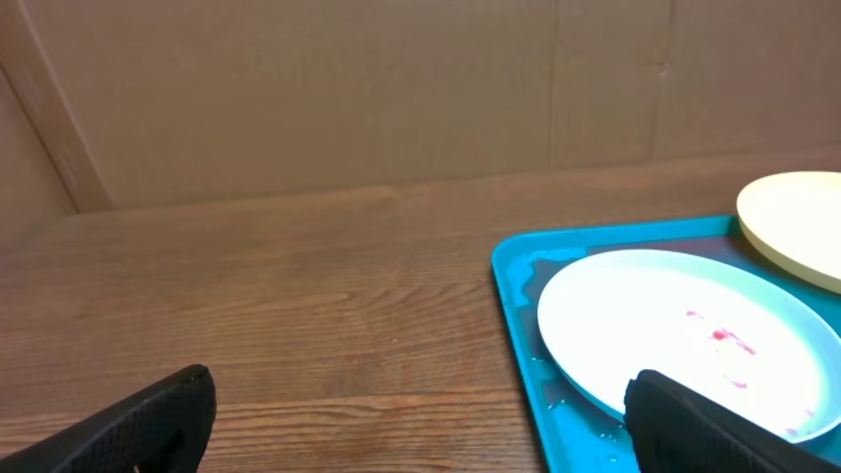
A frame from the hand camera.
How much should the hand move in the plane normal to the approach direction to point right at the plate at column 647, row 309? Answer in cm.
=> It's 17.7 centimeters right and 12.6 centimeters down in the gripper's frame.
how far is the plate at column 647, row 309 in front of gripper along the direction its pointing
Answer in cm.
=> 20.5 centimeters in the pointing direction.
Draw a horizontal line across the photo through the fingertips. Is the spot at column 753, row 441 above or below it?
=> The spot at column 753, row 441 appears below the fingertips in the photo.
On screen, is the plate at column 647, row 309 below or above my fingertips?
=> In the shot, the plate at column 647, row 309 is above the fingertips.
